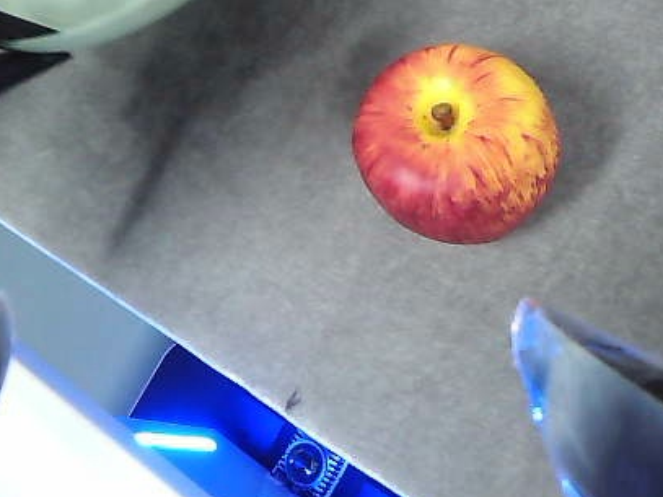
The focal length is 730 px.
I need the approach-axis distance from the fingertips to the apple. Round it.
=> 12 cm
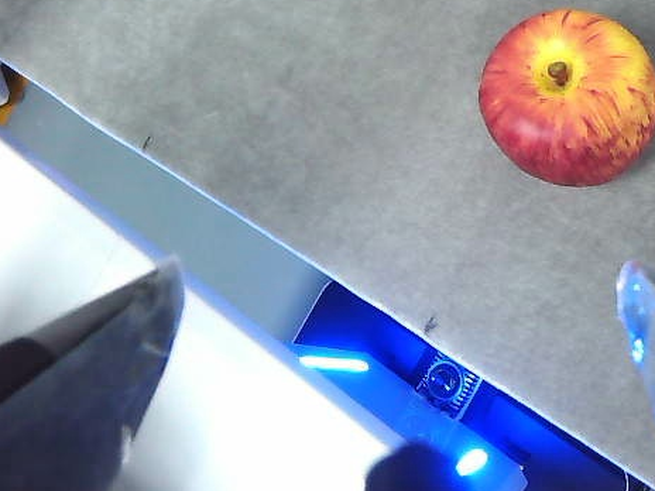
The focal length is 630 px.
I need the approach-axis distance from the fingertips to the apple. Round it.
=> 13 cm
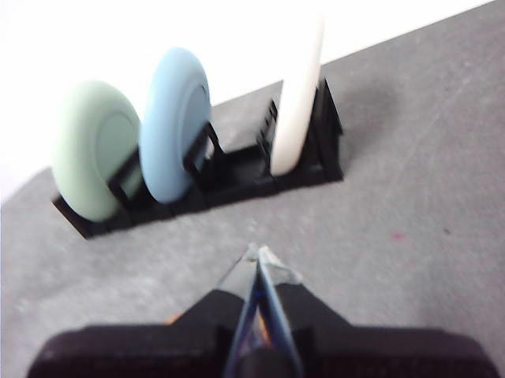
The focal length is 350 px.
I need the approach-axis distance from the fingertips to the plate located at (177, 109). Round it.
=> 27 cm
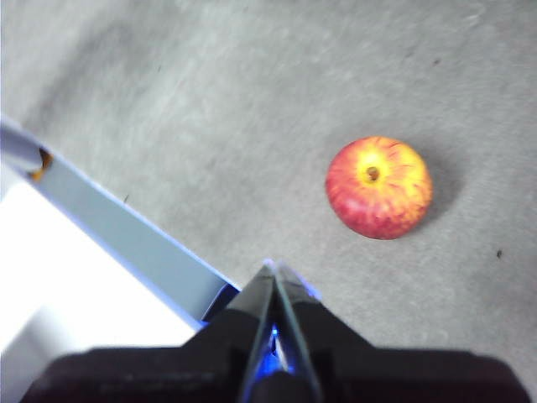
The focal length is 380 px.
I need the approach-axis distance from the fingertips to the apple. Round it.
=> 12 cm
